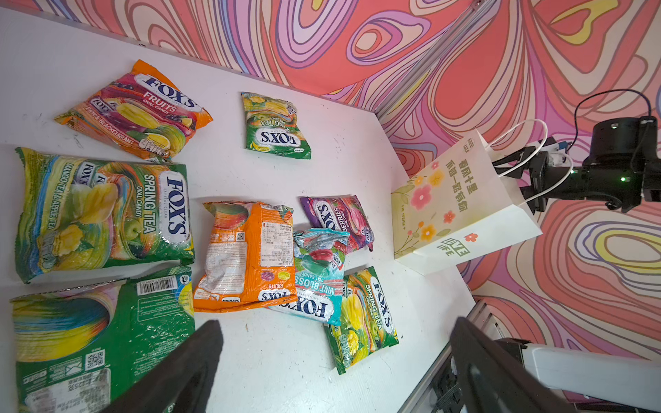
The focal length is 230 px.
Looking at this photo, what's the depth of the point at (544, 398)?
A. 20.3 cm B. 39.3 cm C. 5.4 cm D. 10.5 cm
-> C
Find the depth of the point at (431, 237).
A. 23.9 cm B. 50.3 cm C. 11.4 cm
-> B
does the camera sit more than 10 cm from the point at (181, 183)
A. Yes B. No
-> A
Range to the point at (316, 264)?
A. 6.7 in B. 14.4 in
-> B
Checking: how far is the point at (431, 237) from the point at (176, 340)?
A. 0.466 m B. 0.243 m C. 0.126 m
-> A
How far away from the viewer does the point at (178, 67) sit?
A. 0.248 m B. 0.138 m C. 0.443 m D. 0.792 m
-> C
